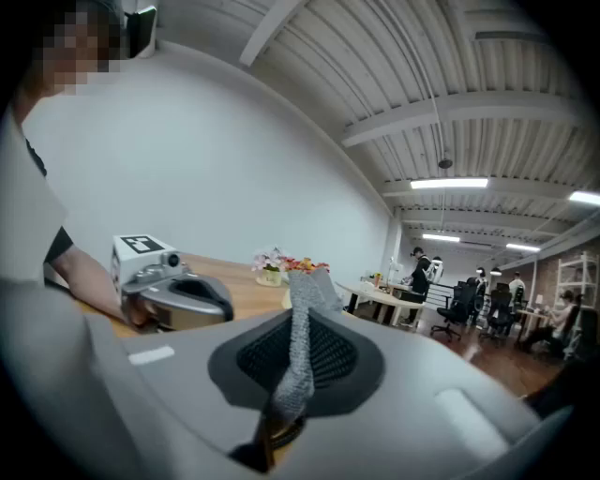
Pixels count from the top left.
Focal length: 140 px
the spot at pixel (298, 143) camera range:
1.52 metres
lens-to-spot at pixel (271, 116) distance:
1.27 metres
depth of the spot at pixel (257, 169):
1.27 metres
